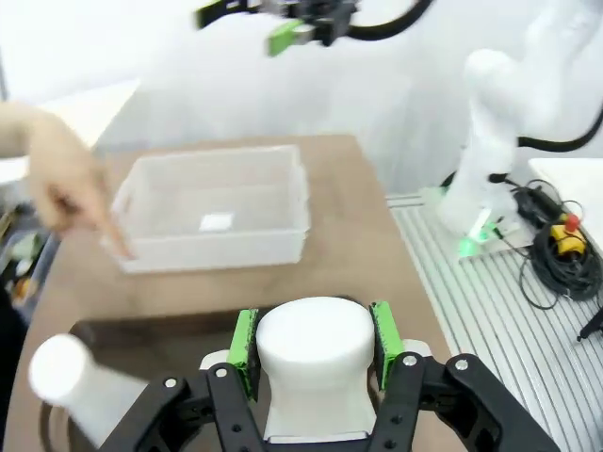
Q: How far from the camera would you say pixel (529, 379) is, in cm? A rough figure will do.
A: ~49 cm
Q: Distance from camera: which is greater, pixel (551, 282) or pixel (150, 108)?
A: pixel (150, 108)
Q: Is pixel (415, 306) farther from the camera than pixel (275, 316)?
A: yes
Q: Who's farther from the camera here, pixel (439, 36) or pixel (122, 331)?
A: pixel (439, 36)
Q: How much is the distance from pixel (275, 316) to pixel (415, 306), in cm? A rough figure will do.
A: ~35 cm
Q: Tell me the distance between pixel (551, 282) and pixel (439, 36). Give it in cm. A rough figure will do.
A: ~109 cm
